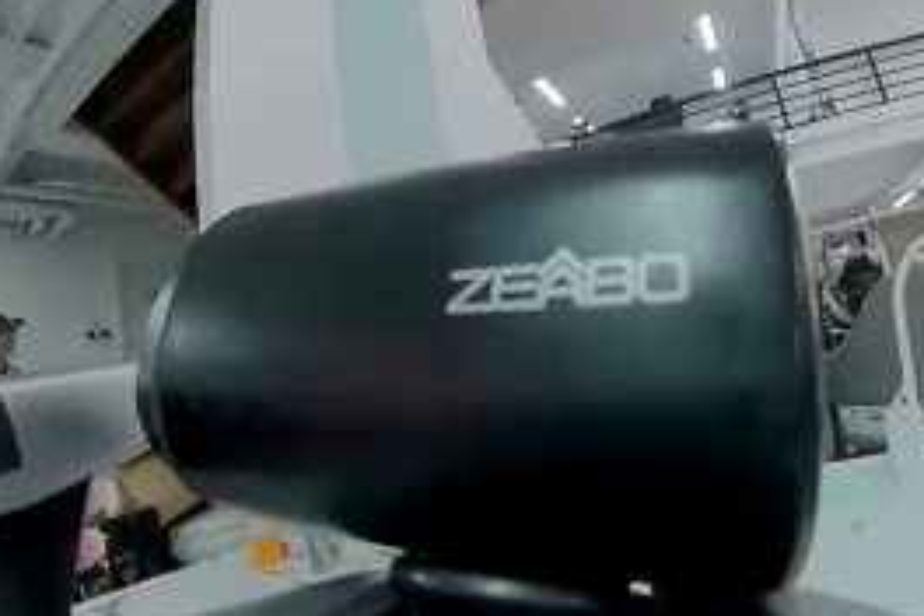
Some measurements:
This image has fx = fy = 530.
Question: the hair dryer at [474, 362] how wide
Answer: 74 mm.

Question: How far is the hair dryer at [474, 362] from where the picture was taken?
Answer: 82 mm.

